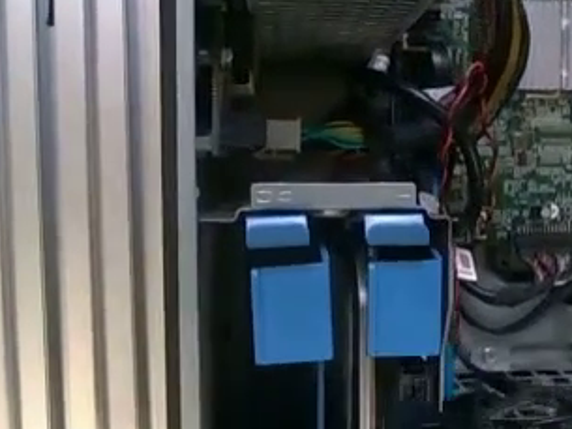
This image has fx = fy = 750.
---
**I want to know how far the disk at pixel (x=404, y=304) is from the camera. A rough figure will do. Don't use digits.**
eight inches

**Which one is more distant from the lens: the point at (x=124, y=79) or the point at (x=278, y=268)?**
the point at (x=124, y=79)

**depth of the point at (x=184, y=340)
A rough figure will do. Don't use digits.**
seven inches

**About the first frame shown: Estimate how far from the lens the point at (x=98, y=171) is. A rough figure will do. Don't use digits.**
thirteen inches

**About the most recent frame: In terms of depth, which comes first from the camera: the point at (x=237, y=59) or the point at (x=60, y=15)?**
the point at (x=237, y=59)

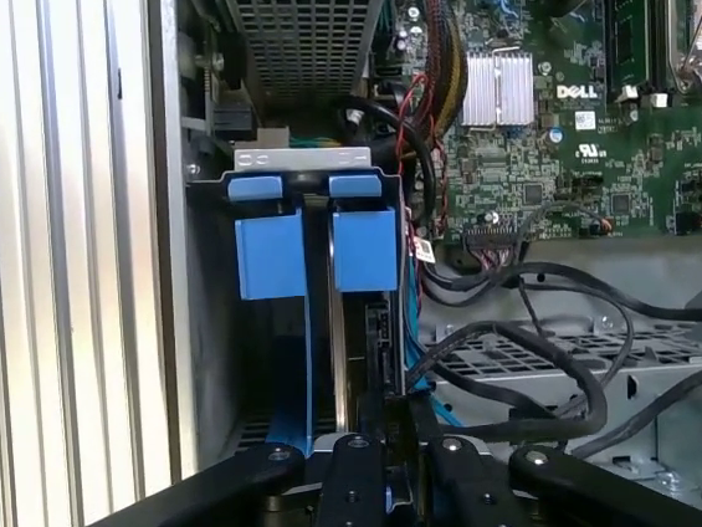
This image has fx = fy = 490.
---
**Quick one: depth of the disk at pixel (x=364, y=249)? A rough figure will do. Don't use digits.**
six inches

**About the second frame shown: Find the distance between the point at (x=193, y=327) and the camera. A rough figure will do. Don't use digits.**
six inches

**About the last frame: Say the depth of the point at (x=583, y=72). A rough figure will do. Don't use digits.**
twelve inches

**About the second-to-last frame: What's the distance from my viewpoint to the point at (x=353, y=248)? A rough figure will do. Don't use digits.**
eight inches

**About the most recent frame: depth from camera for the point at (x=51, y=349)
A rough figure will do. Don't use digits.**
eleven inches

